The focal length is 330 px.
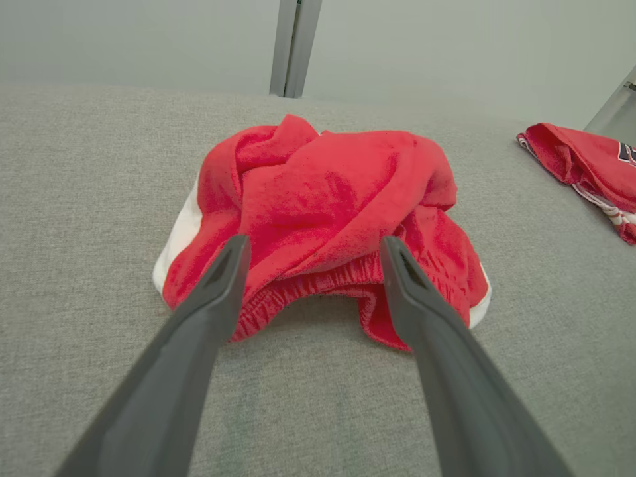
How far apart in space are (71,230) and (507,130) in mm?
578

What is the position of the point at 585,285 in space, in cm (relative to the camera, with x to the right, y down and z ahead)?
(23.5, 4.1, 28.7)

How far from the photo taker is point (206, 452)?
0.481ft

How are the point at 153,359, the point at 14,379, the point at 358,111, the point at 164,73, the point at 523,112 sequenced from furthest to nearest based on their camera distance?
1. the point at 523,112
2. the point at 164,73
3. the point at 358,111
4. the point at 14,379
5. the point at 153,359

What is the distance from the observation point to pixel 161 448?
2.13 inches

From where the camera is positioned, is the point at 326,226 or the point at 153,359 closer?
the point at 153,359

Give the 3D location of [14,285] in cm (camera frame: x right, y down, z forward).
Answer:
(-16.6, 2.6, 16.6)

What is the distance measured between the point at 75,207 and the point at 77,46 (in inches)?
20.70

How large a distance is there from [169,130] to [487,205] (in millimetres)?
316

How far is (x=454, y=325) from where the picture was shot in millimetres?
74

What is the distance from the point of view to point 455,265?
7.42 inches

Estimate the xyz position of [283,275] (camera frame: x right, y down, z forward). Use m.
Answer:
(-0.015, 0.016, 0.143)

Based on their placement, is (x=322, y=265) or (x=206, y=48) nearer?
(x=322, y=265)

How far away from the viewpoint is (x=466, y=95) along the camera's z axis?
0.841m

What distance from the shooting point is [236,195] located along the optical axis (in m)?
0.158

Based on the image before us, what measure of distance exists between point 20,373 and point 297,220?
150 millimetres

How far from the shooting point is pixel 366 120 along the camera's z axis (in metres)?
0.405

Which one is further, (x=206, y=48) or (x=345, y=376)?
(x=206, y=48)

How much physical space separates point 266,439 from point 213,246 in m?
0.097

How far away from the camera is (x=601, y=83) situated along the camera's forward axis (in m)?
0.934

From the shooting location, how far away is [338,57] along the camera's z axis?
2.232 feet

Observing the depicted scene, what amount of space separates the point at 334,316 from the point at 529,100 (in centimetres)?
102.0

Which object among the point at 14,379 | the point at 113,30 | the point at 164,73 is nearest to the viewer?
the point at 14,379
